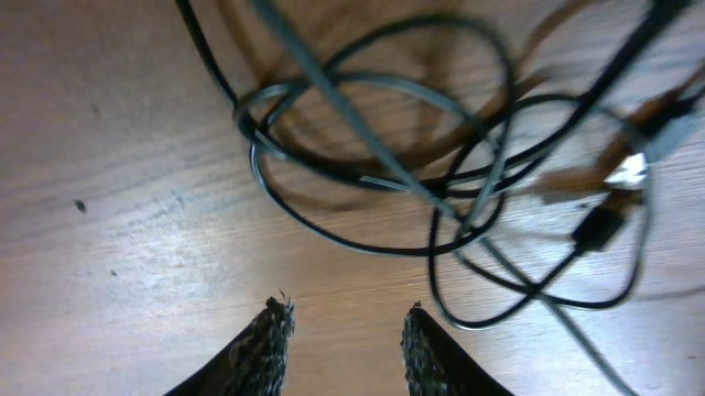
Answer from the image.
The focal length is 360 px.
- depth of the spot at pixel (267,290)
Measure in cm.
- Approximately 17.9 centimetres.
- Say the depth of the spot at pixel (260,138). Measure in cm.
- The depth is 12.8 centimetres.
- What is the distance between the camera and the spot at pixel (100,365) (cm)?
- Close to 21.7 centimetres.
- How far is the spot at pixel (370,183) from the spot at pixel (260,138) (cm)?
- I'd say 4.4 centimetres.
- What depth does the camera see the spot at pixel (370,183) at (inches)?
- About 5.5 inches.
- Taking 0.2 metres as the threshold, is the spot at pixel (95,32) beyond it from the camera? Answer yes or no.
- no
